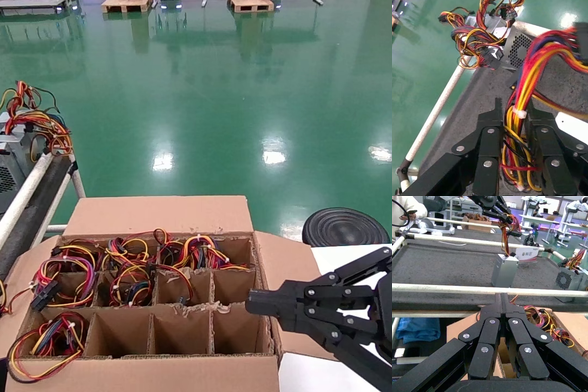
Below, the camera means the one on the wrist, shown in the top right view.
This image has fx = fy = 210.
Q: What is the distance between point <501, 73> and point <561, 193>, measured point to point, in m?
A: approximately 0.616 meters
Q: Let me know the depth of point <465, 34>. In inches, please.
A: approximately 18.9 inches
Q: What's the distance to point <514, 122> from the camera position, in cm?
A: approximately 14.9 centimeters
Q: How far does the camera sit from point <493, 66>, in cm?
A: approximately 47.7 centimeters
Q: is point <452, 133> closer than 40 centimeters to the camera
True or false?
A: false
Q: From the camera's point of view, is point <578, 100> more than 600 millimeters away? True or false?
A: false
